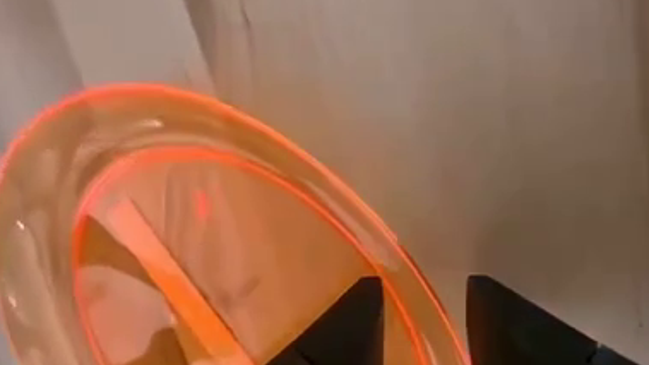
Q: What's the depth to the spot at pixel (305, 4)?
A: About 11 cm.
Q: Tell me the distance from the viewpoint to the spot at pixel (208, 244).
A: I'd estimate 14 cm.
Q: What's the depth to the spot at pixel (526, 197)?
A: It's 10 cm away.
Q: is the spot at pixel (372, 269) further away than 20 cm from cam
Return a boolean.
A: False
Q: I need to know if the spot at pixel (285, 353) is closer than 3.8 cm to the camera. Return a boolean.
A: False
